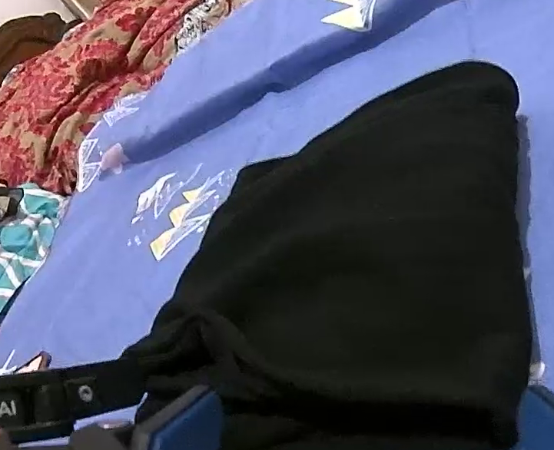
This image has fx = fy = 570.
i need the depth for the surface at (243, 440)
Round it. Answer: approximately 11 in
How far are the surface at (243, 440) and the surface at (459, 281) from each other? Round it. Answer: approximately 5 in
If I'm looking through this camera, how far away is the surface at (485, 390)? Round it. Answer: approximately 8 in
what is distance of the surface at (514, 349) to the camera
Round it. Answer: approximately 8 in
